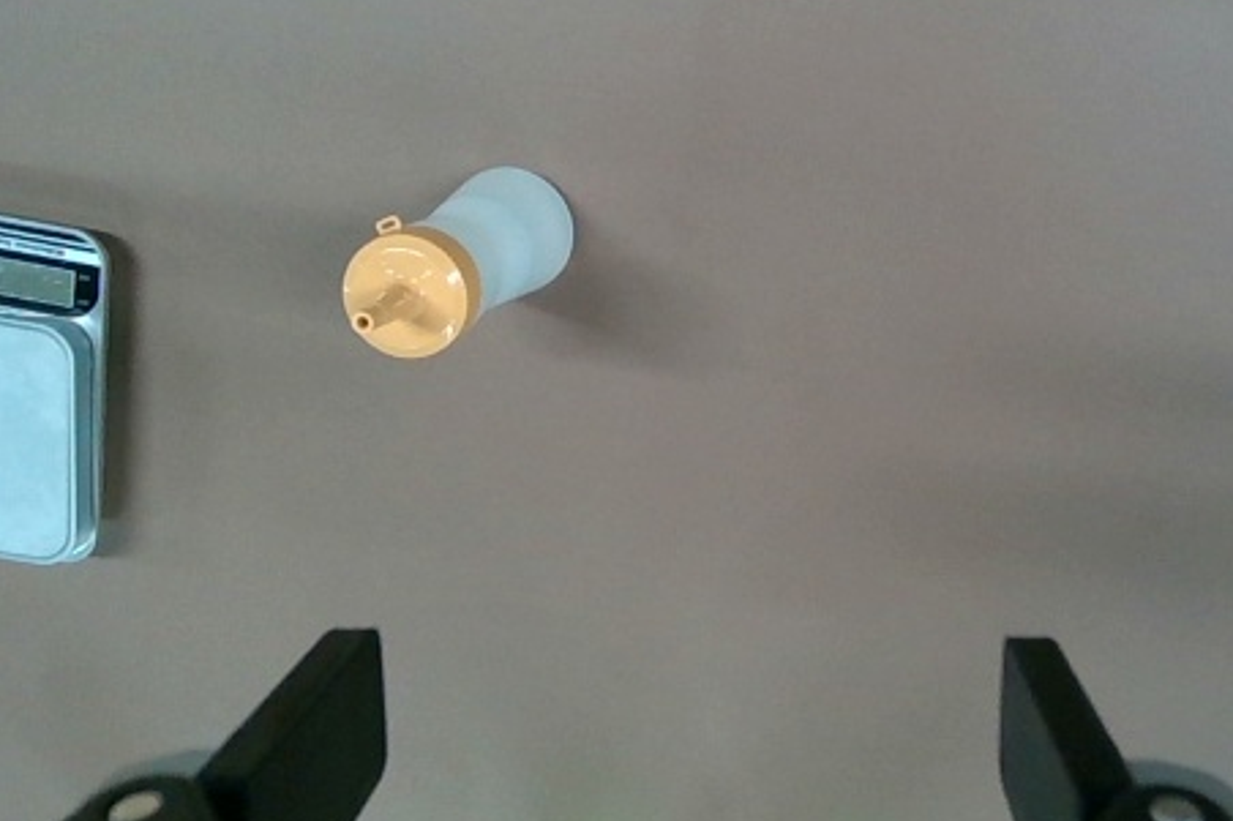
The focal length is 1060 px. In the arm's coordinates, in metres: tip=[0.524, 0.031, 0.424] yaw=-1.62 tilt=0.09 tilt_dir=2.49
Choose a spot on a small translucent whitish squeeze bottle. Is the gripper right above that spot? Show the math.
Small translucent whitish squeeze bottle: pixel (495, 244)
Where the gripper would land: (781, 236)
Error right in the image ≈ -0.129 m
Error up in the image ≈ 0.014 m
Image right, in the arm's axes = (cos(yaw), sin(yaw)) = (cos(-1.62), sin(-1.62)) = (-0.049, -0.999)
Image up, in the arm's axes = (-sin(yaw), cos(yaw)) = (0.999, -0.049)
Move = error right * image right + error up * image up = -0.129 * (-0.049, -0.999) + 0.014 * (0.999, -0.049) = (0.020, 0.128) m
Target = tip + move = (0.524, 0.031) + (0.020, 0.128) = (0.544, 0.159) m
Distance to move = sqrt(0.020^2 + 0.128^2) = 0.130 m
Lined up (within 0.02 m)? 0.130 >= 0.02, so no
